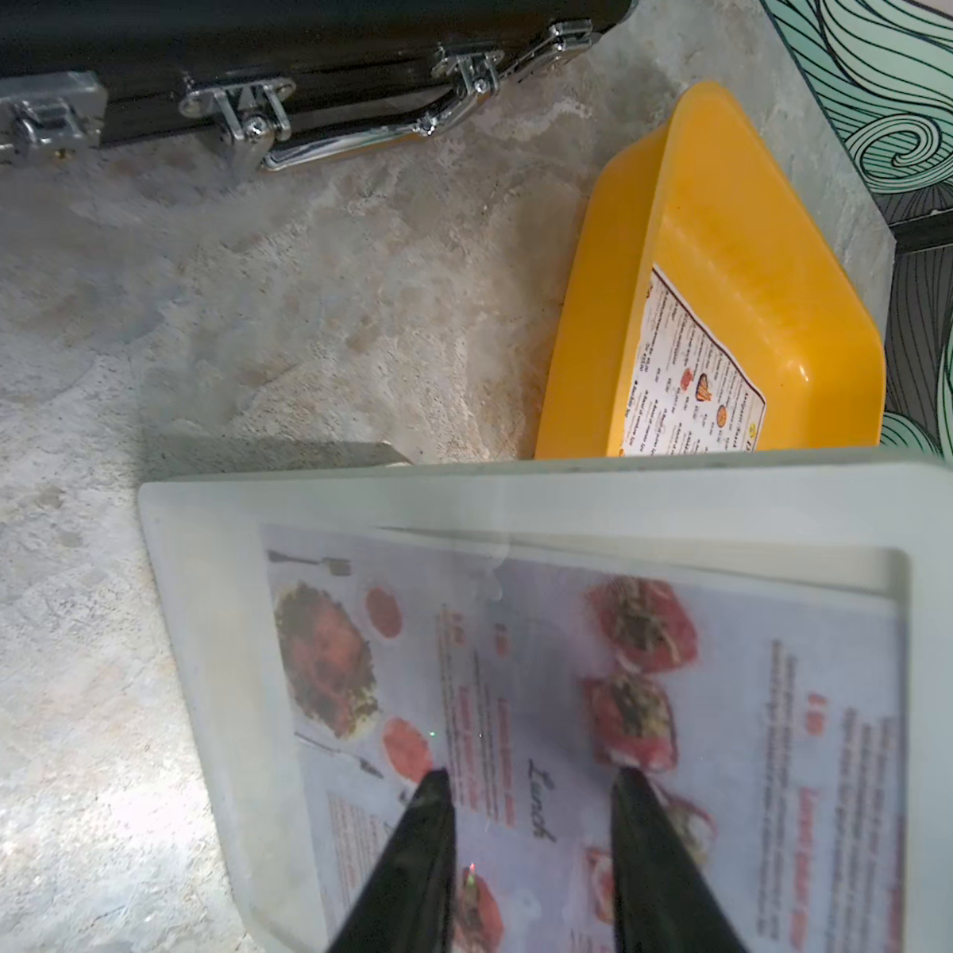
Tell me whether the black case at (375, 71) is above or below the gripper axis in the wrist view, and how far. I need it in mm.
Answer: 125 mm up.
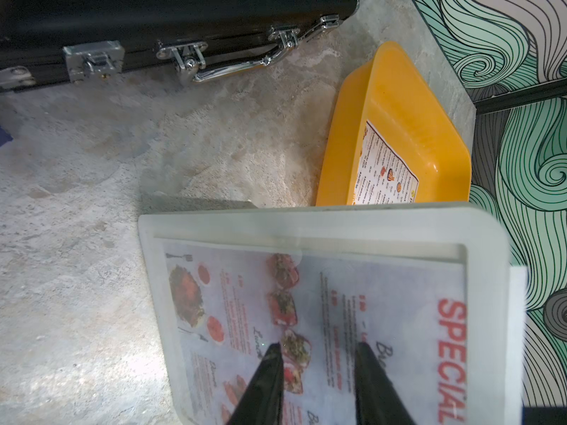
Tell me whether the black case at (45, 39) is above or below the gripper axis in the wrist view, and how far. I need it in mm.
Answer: 107 mm up.
